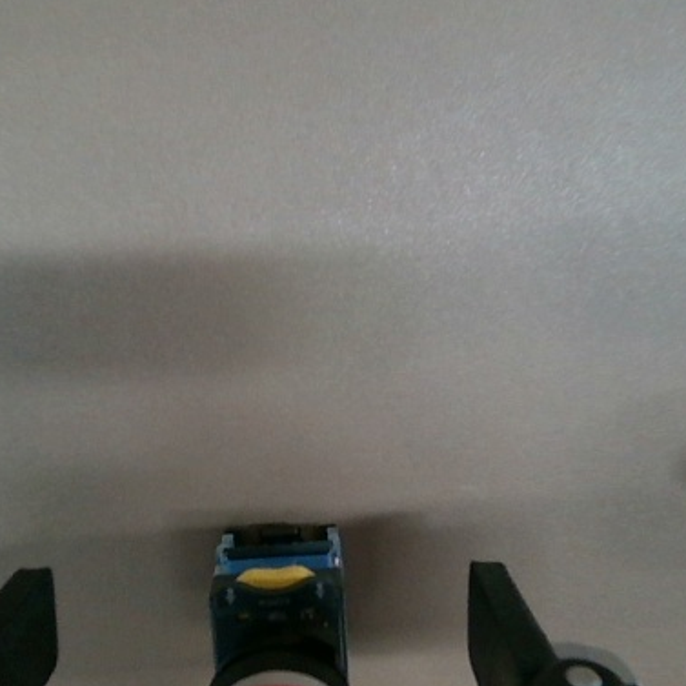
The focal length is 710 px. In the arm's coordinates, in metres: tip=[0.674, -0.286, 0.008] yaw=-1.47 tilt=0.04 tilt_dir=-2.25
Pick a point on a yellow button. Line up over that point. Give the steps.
Yellow button: pixel (261, 579)
Going straight down, the gripper lands at: (265, 582)
Offset right in the picture: about 0.001 m
Offset up in the picture: about 0.007 m
Picture right, in the arm's axes = (cos(yaw), sin(yaw)) = (cos(-1.47), sin(-1.47)) = (0.101, -0.995)
Picture up, in the arm's axes = (-sin(yaw), cos(yaw)) = (0.995, 0.101)
Move = offset right * picture right + offset up * picture up = 0.001 * (0.101, -0.995) + 0.007 * (0.995, 0.101) = (0.007, 0.000) m
Goal = tip + move = (0.674, -0.286) + (0.007, 0.000) = (0.681, -0.286) m
Distance to move = sqrt(0.007^2 + 0.000^2) = 0.007 m
Lined up before the move (within 0.02 m)? 0.007 < 0.02, so yes
